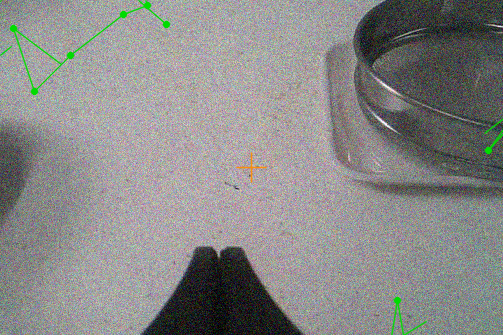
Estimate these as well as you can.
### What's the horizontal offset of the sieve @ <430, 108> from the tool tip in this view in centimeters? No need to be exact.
right 13 cm

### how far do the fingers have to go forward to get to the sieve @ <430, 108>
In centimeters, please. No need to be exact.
17 cm

